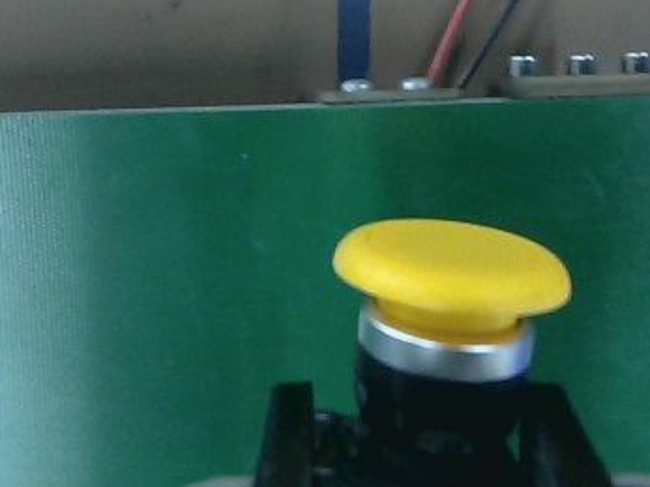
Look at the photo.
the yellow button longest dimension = 4.2 cm
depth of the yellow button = 15.0 cm
